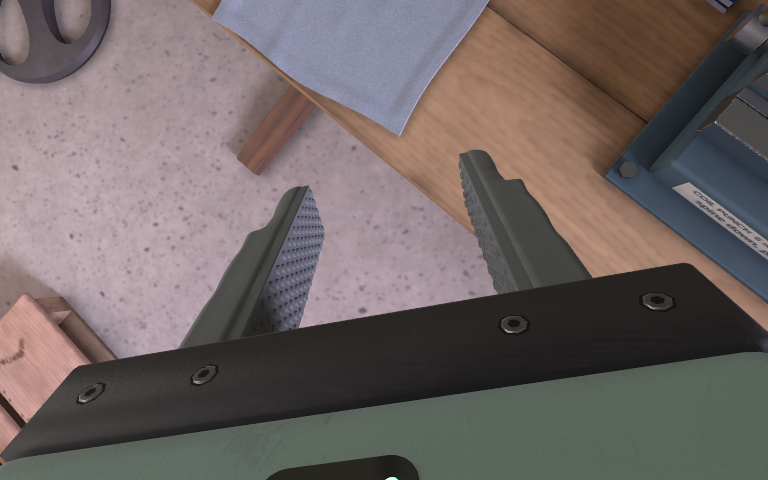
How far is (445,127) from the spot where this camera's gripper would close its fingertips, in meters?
0.277

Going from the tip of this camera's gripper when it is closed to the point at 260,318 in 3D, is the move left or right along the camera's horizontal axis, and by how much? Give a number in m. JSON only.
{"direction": "left", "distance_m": 0.033}

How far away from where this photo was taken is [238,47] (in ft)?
4.239

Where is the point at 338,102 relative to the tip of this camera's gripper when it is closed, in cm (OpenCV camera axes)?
(-4.8, -12.1, 26.8)

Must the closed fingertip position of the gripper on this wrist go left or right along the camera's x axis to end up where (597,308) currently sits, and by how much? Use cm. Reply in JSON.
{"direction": "right", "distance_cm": 3.0}

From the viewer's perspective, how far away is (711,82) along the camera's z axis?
0.402 meters

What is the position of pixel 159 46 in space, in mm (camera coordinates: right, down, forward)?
(-664, -573, 1325)

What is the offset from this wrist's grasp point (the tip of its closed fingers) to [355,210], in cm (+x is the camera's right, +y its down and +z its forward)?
(-8.0, -6.3, 103.9)

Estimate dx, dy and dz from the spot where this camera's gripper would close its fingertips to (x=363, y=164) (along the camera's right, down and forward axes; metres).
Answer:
(-0.058, -0.189, 1.042)

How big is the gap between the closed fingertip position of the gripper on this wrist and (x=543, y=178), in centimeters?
28.6

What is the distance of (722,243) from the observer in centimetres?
39.4

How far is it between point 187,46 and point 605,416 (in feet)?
4.977

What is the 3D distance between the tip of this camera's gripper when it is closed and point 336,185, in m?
1.066

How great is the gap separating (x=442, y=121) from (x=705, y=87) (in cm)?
23.6

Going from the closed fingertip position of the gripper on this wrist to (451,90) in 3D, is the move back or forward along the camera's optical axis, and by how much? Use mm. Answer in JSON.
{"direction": "forward", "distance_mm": 256}

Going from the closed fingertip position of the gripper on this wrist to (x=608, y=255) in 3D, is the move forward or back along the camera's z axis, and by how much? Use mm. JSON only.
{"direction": "forward", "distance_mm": 229}

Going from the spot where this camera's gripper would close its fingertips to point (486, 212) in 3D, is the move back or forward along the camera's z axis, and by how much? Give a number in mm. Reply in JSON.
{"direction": "back", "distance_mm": 58}

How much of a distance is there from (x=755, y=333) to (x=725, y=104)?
375 millimetres

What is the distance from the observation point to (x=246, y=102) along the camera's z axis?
4.201ft

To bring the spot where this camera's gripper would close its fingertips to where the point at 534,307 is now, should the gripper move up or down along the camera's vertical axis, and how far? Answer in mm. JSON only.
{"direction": "down", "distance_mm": 29}
